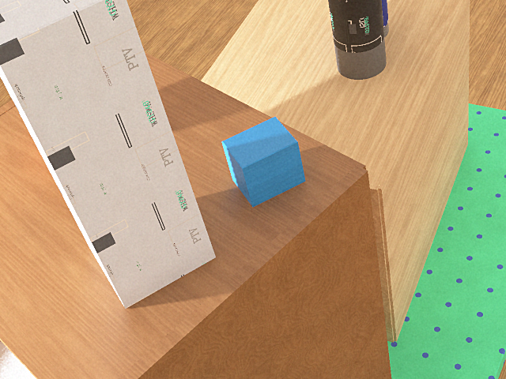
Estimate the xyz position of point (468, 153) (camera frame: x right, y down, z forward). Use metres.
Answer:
(0.336, -0.056, 1.209)

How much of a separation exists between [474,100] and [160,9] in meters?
1.361

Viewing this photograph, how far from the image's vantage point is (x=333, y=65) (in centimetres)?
96.0

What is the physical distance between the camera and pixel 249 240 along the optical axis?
541mm

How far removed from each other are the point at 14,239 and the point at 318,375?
27.2 centimetres

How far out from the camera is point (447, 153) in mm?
1088

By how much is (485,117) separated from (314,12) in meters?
0.381

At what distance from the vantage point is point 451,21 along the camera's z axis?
0.977 meters

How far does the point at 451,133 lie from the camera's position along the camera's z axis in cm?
108.9

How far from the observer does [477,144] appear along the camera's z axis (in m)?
1.218

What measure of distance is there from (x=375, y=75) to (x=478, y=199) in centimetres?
31.8

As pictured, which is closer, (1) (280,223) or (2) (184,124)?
(1) (280,223)

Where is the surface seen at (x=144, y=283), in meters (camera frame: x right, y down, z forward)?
(-0.072, 0.063, 0.514)

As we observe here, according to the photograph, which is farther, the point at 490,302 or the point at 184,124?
the point at 490,302

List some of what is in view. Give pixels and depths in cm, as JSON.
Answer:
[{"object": "block", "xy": [264, 161], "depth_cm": 54.0}]

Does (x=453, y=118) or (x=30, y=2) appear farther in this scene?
(x=453, y=118)

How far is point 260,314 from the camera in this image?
54.7cm

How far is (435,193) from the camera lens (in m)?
1.057
